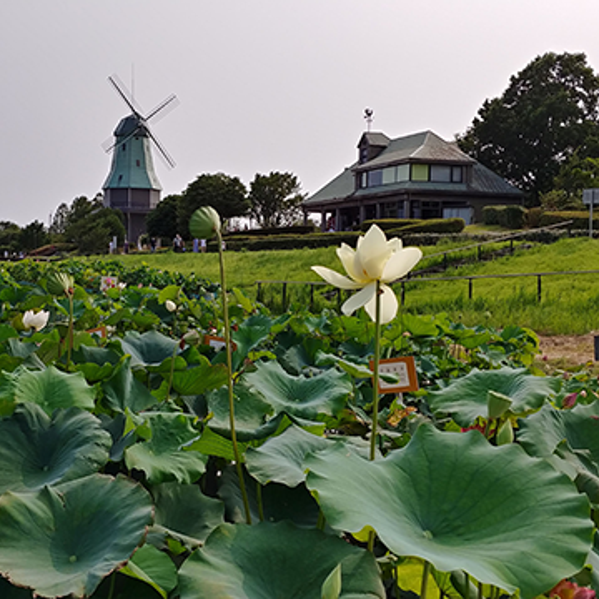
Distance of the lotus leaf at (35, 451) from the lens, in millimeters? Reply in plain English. The lotus leaf at (35, 451) is at a depth of 2110 millimeters.
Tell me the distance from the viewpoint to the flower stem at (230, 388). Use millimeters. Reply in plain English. From where the picture was taken, the flower stem at (230, 388) is about 2068 millimeters away.
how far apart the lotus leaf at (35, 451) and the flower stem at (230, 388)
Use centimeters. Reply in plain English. The straight-line distance between the lotus leaf at (35, 451) and the flower stem at (230, 388) is 51.0 centimeters.
